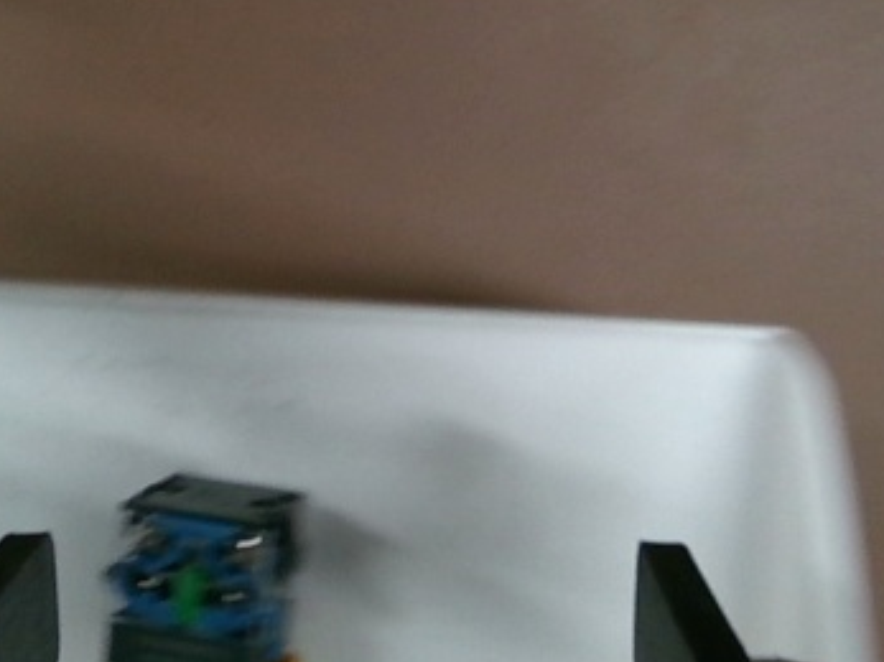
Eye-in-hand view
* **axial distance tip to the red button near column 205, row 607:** 5.5 cm
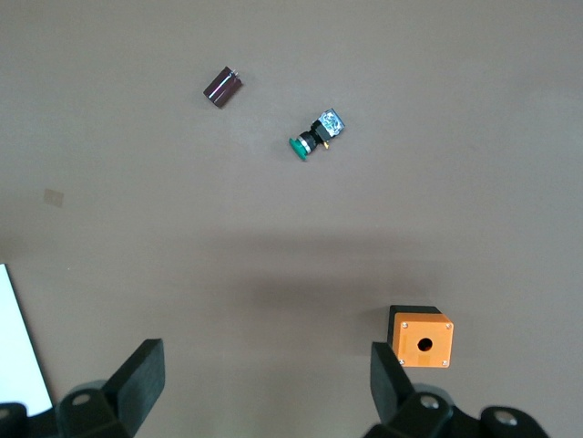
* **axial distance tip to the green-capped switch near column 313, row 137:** 36.8 cm
